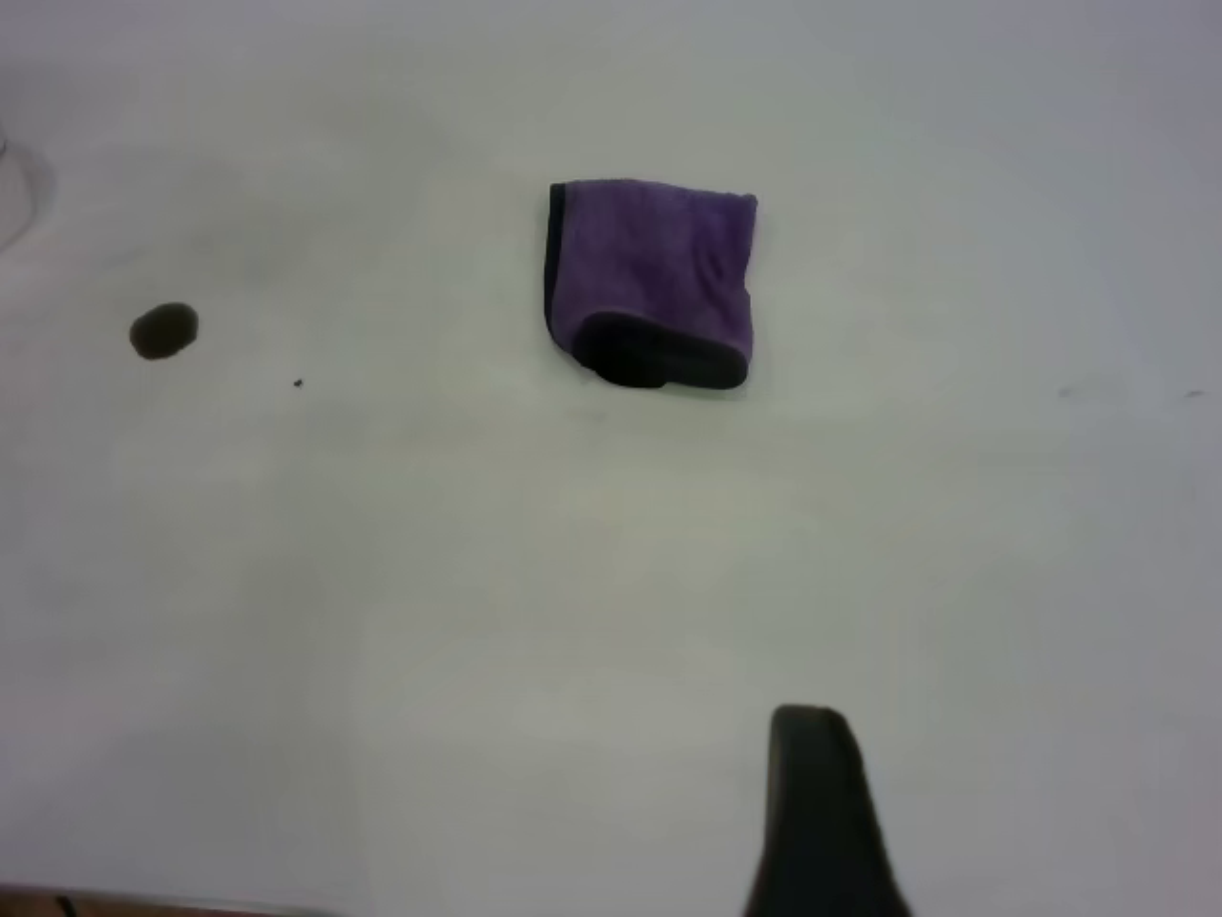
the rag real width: 4.0 inches
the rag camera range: 23.0 inches
